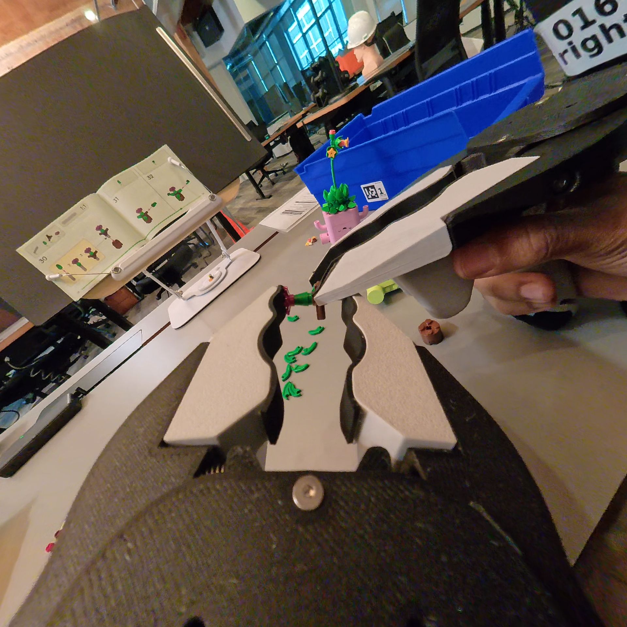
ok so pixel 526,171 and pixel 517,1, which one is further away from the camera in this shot pixel 517,1
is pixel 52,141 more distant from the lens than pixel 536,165 yes
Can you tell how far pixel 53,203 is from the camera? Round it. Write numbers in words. thirty-nine centimetres
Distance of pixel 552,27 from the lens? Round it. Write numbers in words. twelve centimetres
